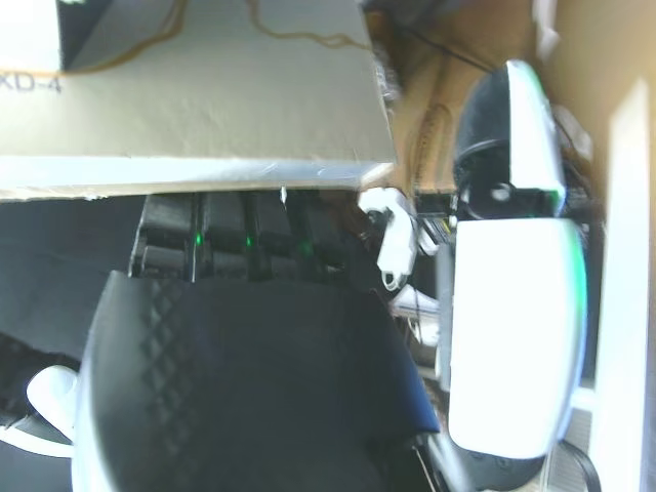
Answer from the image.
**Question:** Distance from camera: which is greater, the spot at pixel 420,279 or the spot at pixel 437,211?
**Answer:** spot at pixel 420,279

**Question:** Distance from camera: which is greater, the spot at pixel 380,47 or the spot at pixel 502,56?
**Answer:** spot at pixel 380,47

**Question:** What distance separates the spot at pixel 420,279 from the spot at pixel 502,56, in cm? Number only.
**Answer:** 49.0

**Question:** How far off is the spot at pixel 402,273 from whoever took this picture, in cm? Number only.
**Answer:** 83.0

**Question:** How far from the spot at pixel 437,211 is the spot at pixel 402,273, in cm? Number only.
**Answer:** 22.1

